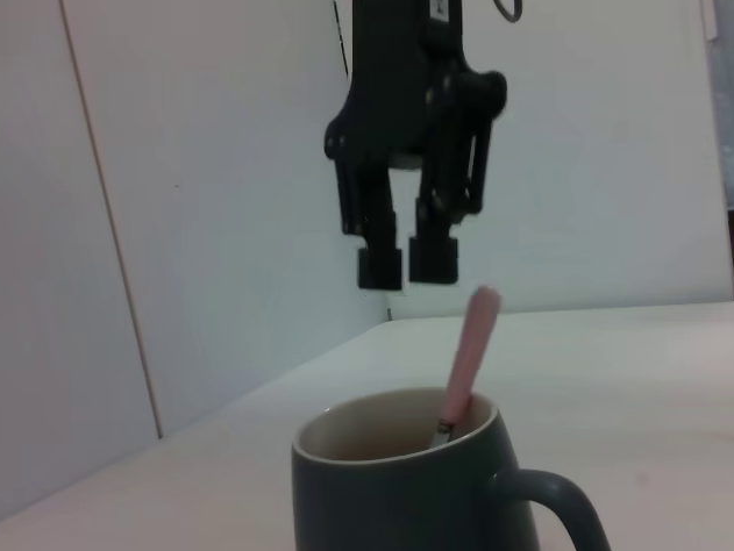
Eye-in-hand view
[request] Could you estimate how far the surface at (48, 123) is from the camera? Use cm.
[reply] 57.1 cm
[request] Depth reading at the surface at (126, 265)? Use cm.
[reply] 62.1 cm
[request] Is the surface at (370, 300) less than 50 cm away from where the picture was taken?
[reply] no
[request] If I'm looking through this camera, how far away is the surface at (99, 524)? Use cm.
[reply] 46.9 cm
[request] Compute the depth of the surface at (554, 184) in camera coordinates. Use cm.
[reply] 81.7 cm
